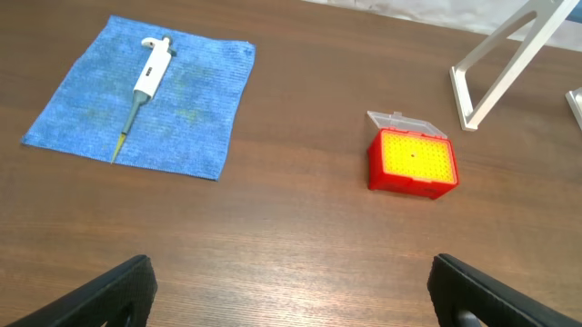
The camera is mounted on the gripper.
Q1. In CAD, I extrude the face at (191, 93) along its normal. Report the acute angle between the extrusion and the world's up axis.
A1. 1 degree.

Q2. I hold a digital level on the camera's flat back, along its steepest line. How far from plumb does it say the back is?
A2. 60 degrees.

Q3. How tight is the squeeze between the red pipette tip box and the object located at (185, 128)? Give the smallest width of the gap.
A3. 0.230 m.

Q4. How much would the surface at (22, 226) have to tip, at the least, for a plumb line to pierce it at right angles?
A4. 0 degrees.

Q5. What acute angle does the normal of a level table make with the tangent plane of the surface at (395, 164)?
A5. 87 degrees.

